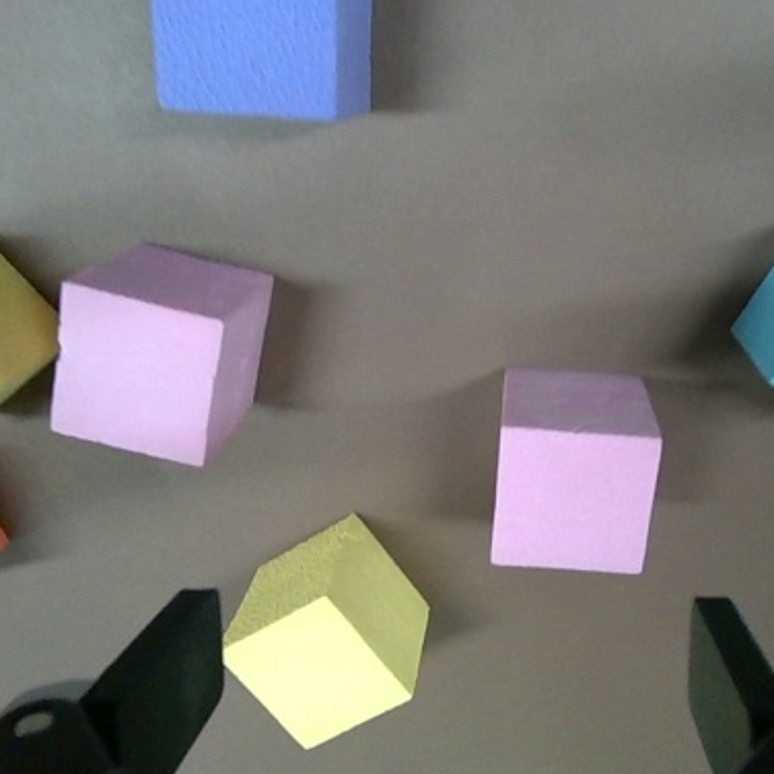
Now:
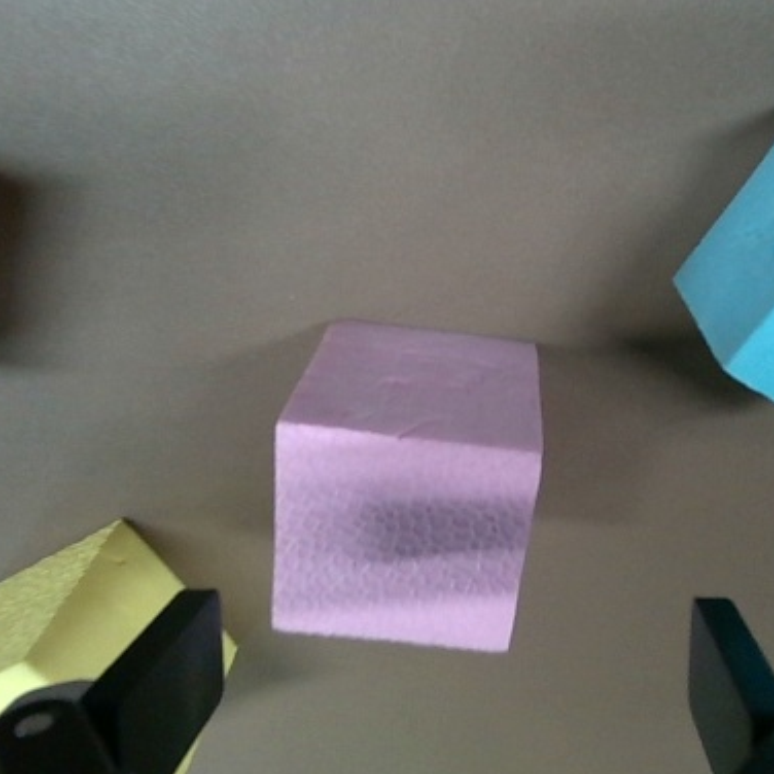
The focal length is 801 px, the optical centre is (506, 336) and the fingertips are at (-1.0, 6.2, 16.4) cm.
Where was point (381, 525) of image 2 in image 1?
[562, 490]
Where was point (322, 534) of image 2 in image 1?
[525, 498]
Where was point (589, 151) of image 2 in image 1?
[672, 251]
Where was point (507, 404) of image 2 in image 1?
[633, 412]
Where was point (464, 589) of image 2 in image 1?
[613, 531]
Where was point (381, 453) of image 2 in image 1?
[564, 443]
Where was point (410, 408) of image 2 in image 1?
[575, 417]
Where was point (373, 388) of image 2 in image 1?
[548, 406]
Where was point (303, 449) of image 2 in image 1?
[516, 443]
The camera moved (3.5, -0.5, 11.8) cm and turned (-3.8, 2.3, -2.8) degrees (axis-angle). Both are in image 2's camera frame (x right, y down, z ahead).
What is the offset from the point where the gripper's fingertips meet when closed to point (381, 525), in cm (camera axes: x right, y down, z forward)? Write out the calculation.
In image 1: (562, 490)
Lens distortion: small
Corrected for the turn = (562, 490) rotated by (3.8, -2.3, 2.8) degrees = (523, 437)
Shift in x = 523 − 381 = 142 px
Pixels from centre = 523 − 506 = 17 px
Depth = (focal length × move right − pixels from centre × move ahead) / shift = (801 × 3.5 − 17 × 11.8) / 142 = (2803.5 − 200.6) / 142 = 2602.9 / 142 = 18.3 cm
Right of the camera = (x − centre x) × depth / focal length = (381 − 506) × 18.3 / 801 = -2.9 cm
Down from the camera = (y − centre y) × depth / focal length = (525 − 336) × 18.3 / 801 = 4.3 cm
From the fingertips = (right, down, depth) − fingertips = (-2.9, 4.3, 18.3) − (-1.0, 6.2, 16.4) = (-1.9, -1.9, 1.9) cm
Between the fingers? no
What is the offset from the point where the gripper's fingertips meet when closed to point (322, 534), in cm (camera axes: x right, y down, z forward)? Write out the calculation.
In image 1: (525, 498)
Lens distortion: small
Corrected for the turn = (525, 498) rotated by (3.8, -2.3, 2.8) degrees = (486, 443)
Shift in x = 486 − 322 = 164 px
Pixels from centre = 486 − 506 = -20 px
Depth = (focal length × move right − pixels from centre × move ahead) / shift = (801 × 3.5 − (-20) × 11.8) / 164 = (2803.5 − (-236)) / 164 = 3039.5 / 164 = 18.5 cm
Right of the camera = (x − centre x) × depth / focal length = (322 − 506) × 18.5 / 801 = -4.2 cm
Down from the camera = (y − centre y) × depth / focal length = (534 − 336) × 18.5 / 801 = 4.6 cm
From the fingertips = (right, down, depth) − fingertips = (-4.2, 4.6, 18.5) − (-1.0, 6.2, 16.4) = (-3.2, -1.6, 2.1) cm
Between the fingers? no
